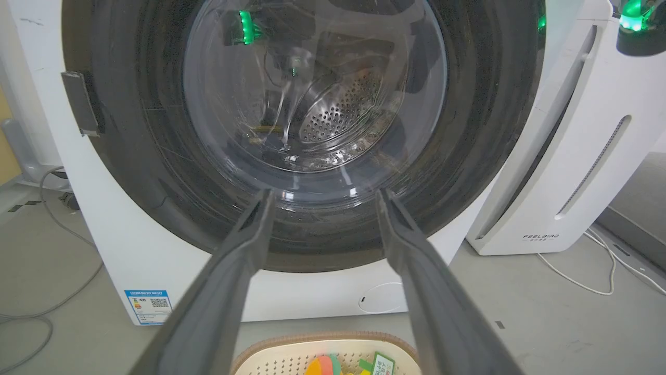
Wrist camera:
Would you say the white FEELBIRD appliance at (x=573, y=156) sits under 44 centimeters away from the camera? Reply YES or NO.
NO
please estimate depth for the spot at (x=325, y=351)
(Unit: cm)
about 40.8 centimeters
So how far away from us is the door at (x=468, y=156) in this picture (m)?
about 0.332 meters
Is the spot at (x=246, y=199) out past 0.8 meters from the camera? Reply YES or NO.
NO
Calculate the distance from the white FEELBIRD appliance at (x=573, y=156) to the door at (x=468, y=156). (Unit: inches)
about 20.0 inches
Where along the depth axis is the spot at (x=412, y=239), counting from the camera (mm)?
about 70 millimeters
